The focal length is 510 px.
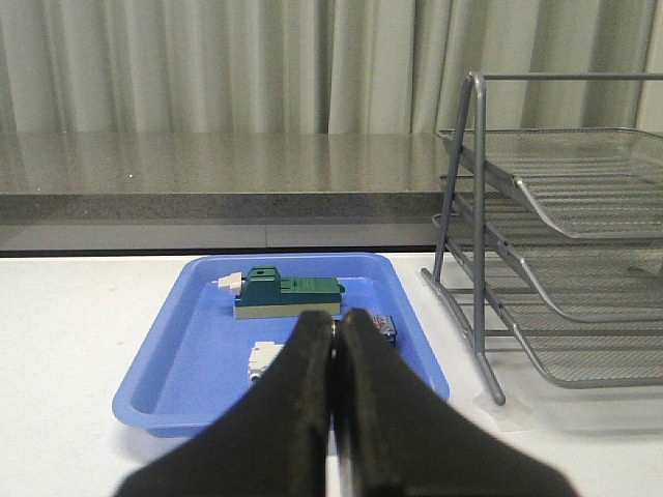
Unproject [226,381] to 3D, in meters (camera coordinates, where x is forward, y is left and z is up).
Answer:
(0.454, 0.094, -0.139)

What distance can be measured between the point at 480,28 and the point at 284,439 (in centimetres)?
134.2

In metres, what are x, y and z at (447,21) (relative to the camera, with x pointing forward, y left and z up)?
(1.217, -0.273, 0.487)

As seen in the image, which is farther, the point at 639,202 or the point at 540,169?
the point at 540,169

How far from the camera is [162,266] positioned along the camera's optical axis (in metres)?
0.706

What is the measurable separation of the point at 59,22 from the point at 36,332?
3.013ft

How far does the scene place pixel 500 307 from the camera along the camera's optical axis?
442 mm

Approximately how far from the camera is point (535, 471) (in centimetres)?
6.1

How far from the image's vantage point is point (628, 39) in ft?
4.060

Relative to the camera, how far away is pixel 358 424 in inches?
3.10

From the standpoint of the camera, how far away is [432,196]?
0.738m

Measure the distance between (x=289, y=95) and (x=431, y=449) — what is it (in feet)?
4.196

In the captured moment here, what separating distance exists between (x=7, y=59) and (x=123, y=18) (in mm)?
285

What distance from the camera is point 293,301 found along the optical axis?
0.561 metres

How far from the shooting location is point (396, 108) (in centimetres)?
127.8

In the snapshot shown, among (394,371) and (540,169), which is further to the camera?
(540,169)

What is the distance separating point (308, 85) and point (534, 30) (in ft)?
1.808

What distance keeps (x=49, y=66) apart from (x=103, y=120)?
17.1 centimetres

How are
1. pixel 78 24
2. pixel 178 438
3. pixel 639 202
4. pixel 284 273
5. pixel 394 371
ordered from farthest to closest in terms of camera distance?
pixel 78 24, pixel 284 273, pixel 639 202, pixel 178 438, pixel 394 371

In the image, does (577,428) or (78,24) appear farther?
(78,24)

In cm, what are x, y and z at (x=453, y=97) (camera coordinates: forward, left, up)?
(127.3, -30.1, 31.9)

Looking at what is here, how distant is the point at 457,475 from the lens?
0.060 m

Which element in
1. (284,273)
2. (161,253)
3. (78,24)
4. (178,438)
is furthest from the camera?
(78,24)
